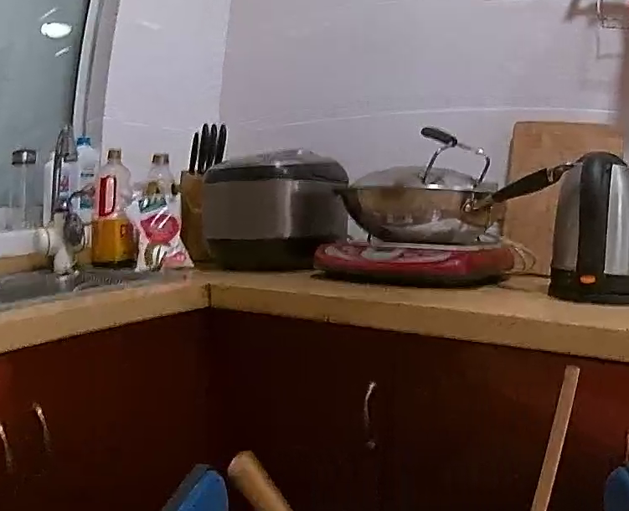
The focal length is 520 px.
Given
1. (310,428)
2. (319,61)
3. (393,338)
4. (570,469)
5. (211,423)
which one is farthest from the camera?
(319,61)

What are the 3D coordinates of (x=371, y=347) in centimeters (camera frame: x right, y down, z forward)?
(7.8, 12.7, 70.7)

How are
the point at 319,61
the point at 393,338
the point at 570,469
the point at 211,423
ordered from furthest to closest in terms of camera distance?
1. the point at 319,61
2. the point at 211,423
3. the point at 393,338
4. the point at 570,469

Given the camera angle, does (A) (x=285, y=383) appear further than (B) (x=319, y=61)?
No

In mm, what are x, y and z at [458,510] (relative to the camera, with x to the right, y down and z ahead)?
(191, 352, 632)

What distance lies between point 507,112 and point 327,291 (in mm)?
680

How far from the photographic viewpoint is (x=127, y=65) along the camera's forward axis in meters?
1.34

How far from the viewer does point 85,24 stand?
1331 millimetres

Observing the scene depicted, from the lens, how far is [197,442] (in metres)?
0.85

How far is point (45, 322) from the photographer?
0.61 m

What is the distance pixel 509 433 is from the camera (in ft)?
1.93

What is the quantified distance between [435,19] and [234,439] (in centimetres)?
109.3

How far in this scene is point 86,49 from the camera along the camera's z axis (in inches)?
52.31

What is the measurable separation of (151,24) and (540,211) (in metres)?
1.20

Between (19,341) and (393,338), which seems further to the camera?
(393,338)

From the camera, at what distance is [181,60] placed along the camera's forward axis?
4.902 feet

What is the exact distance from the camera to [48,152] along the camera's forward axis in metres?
1.20

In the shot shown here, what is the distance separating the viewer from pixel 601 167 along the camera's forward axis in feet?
2.13

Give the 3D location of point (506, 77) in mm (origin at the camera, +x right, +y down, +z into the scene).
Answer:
(435, -439, 1127)

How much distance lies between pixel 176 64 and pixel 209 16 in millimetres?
228

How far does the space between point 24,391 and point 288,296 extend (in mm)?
411

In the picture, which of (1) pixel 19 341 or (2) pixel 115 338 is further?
(2) pixel 115 338

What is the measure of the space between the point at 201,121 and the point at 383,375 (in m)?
1.17
